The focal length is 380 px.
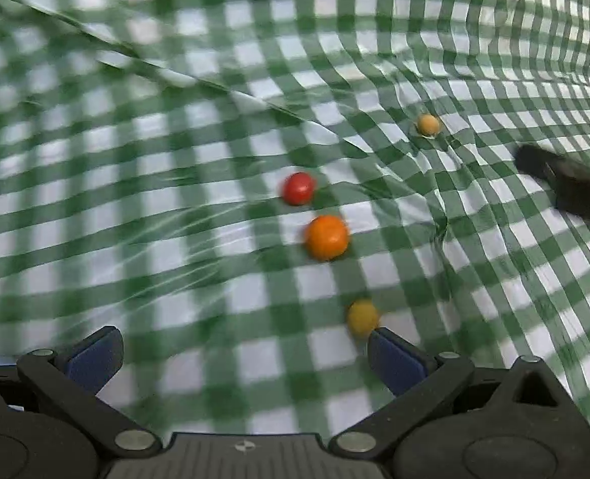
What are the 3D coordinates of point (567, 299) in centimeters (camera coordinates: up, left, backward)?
(-6.4, -30.1, -32.8)

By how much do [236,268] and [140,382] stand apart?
0.12m

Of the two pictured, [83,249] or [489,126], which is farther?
[489,126]

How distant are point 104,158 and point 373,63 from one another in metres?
0.38

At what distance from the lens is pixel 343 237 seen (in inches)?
12.78

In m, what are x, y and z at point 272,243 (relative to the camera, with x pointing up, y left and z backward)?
(-0.003, 0.020, -0.335)

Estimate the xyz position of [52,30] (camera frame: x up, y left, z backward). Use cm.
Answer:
(25.3, 27.9, -32.7)

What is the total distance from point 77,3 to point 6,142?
198 mm

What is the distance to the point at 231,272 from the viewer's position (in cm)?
31.6

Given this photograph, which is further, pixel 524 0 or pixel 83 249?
pixel 524 0

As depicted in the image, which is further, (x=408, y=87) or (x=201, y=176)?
(x=408, y=87)

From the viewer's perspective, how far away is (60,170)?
13.93 inches

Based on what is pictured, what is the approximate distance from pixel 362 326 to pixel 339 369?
39 mm

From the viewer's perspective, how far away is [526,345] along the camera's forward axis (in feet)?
0.98

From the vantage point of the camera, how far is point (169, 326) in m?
0.28

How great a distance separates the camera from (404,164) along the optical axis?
0.39 metres

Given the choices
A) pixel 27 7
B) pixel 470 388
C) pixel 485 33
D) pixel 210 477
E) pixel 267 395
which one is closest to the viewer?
pixel 210 477

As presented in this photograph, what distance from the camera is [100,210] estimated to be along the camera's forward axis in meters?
0.33

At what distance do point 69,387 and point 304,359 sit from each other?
0.23 metres

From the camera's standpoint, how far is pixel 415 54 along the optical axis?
0.50 meters

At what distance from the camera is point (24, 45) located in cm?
32.5

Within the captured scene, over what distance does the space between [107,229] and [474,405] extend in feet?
1.07

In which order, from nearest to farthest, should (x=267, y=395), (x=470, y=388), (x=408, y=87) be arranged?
(x=470, y=388) → (x=267, y=395) → (x=408, y=87)
